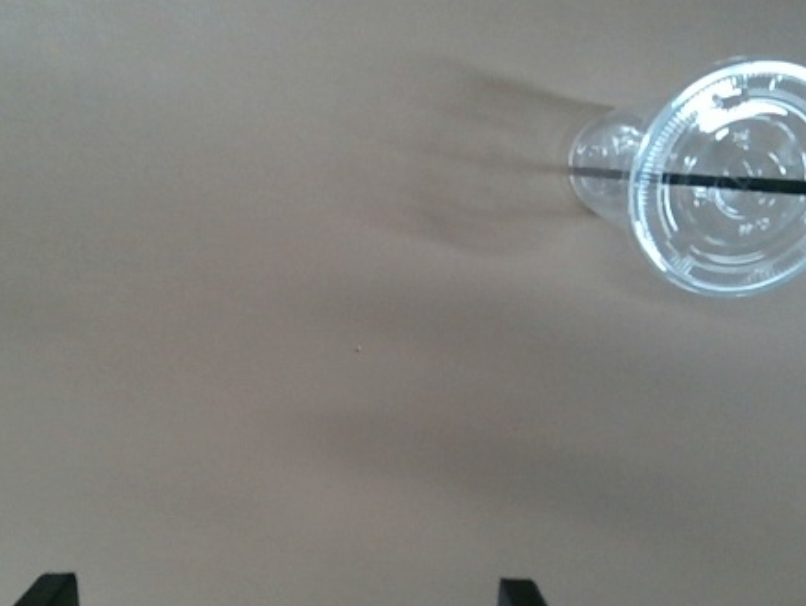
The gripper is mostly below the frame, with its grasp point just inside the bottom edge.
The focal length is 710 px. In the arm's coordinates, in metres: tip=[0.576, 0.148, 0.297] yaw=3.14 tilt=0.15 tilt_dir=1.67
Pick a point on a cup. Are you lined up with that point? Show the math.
Cup: at (733, 177)
Going straight down, the gripper lands at: (313, 305)
Offset right in the picture ≈ 0.182 m
Offset up in the picture ≈ 0.084 m
Picture right, in the arm's axes = (cos(yaw), sin(yaw)) = (cos(3.14), sin(3.14)) = (-1.000, 0.002)
Picture up, in the arm's axes = (-sin(yaw), cos(yaw)) = (-0.002, -1.000)
Move = offset right × picture right + offset up × picture up = 0.182 × (-1.000, 0.002) + 0.084 × (-0.002, -1.000) = (-0.182, -0.084) m
Goal = tip + move = (0.576, 0.148) + (-0.182, -0.084) = (0.394, 0.064) m
Distance to move = √((-0.182)² + (-0.084)²) = 0.200 m
Lined up (within 0.02 m)? 0.200 ≥ 0.02, so no
